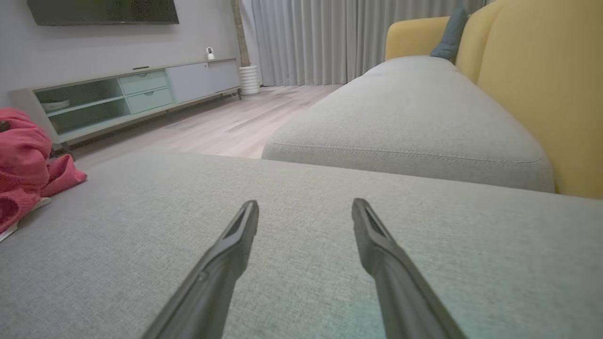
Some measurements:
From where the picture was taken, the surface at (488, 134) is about 16 inches away.
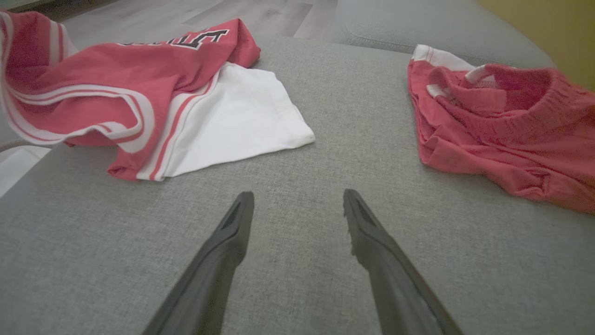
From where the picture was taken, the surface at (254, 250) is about 5 inches away.
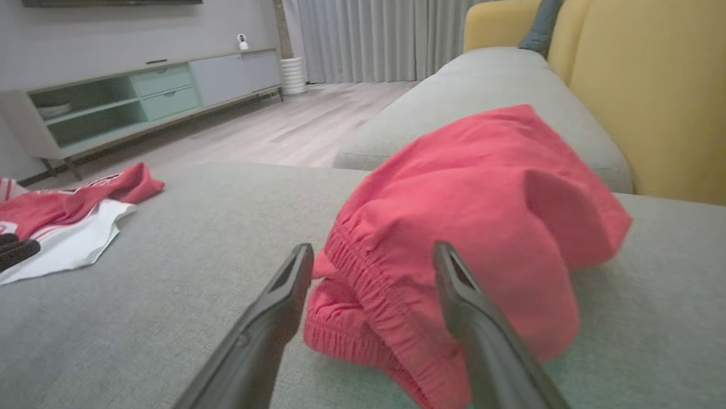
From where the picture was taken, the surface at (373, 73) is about 146 inches away.
